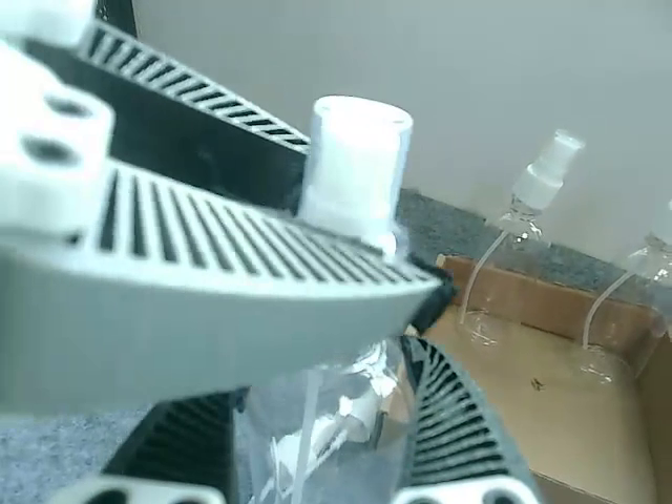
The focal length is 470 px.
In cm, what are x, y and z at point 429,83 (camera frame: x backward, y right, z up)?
(-45.7, 7.9, 16.3)

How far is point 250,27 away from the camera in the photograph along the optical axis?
0.551m

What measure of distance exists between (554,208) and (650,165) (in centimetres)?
8.2

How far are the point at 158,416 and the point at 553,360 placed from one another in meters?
0.293

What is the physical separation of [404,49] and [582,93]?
6.56 inches

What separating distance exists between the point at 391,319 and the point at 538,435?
231mm

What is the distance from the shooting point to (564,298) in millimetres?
324

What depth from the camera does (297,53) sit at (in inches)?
20.81

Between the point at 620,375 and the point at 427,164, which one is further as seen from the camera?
the point at 427,164

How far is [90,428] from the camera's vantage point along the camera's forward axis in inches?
9.90

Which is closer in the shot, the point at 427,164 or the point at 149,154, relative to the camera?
the point at 149,154

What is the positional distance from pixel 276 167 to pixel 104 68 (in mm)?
35

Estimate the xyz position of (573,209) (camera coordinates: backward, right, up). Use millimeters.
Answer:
(-430, 204, 39)

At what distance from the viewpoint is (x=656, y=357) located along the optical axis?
29.3 centimetres

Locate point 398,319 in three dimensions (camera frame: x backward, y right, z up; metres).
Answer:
(-0.084, 0.009, -0.012)

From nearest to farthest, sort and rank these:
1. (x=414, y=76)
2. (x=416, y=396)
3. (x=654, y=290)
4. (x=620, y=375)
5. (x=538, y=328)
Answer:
(x=416, y=396)
(x=654, y=290)
(x=620, y=375)
(x=538, y=328)
(x=414, y=76)

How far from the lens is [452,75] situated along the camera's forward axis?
44.2cm

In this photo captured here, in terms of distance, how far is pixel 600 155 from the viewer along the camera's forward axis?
1.314 feet

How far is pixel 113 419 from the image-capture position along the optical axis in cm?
25.8

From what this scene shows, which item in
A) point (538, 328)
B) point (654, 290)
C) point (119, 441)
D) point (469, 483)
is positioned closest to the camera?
point (469, 483)

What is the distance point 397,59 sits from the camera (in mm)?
466

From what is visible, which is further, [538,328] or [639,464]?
[538,328]

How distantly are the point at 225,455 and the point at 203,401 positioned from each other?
0.040 ft
